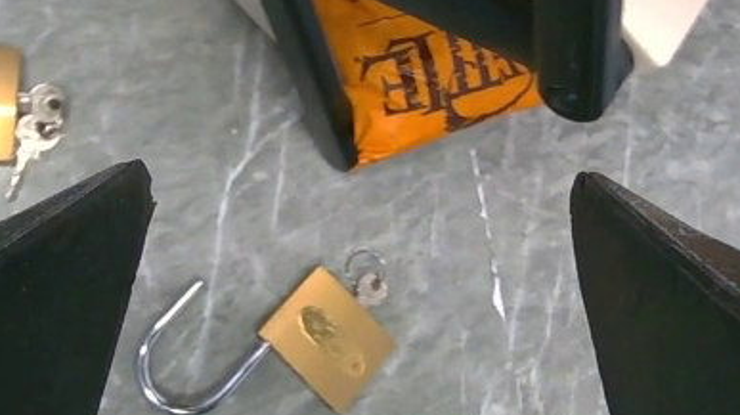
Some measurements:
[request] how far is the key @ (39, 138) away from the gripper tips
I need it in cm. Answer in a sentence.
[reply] The gap is 28.2 cm.
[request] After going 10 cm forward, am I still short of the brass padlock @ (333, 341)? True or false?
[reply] false
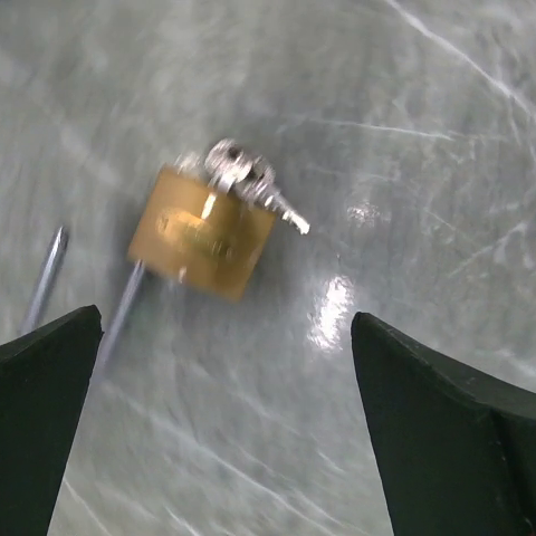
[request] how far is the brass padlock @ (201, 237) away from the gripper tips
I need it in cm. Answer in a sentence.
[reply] The gap is 6.0 cm.
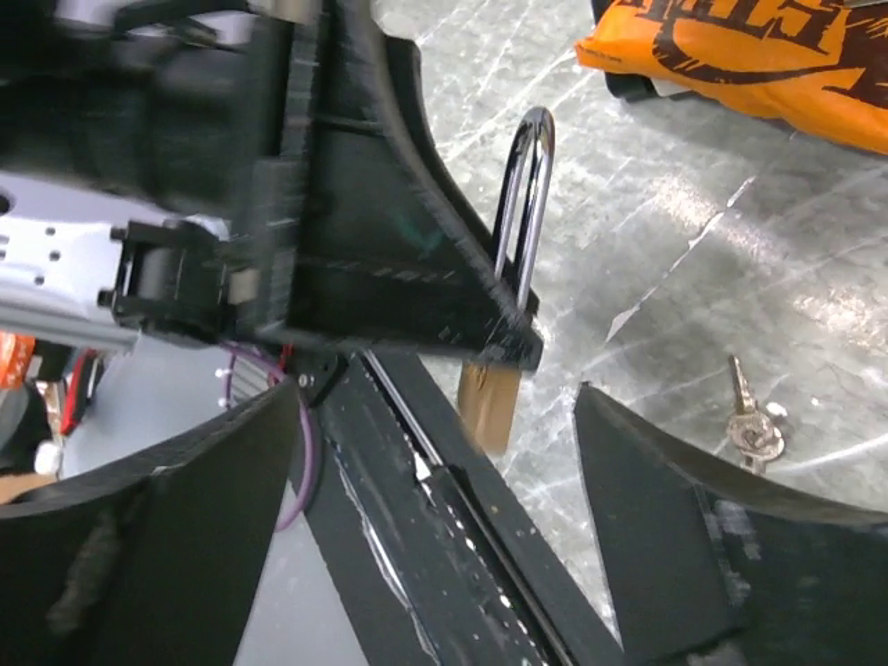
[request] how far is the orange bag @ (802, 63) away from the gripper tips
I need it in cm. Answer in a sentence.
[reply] The gap is 20.3 cm.
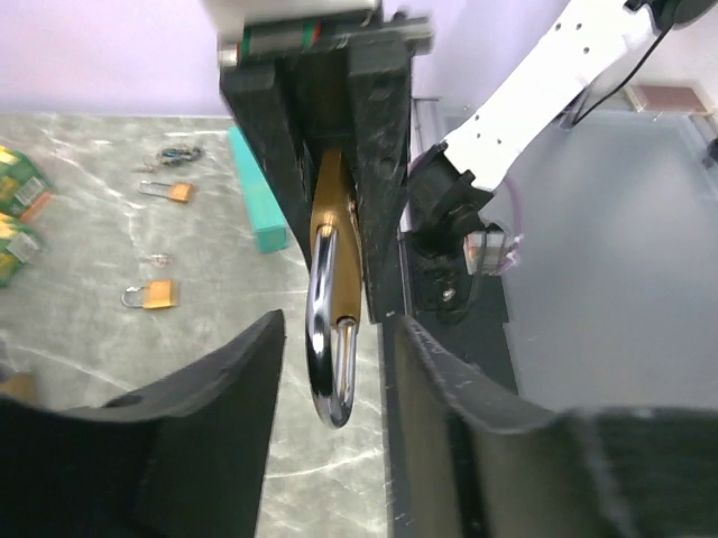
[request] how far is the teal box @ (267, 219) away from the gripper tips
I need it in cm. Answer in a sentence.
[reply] The gap is 40.7 cm.
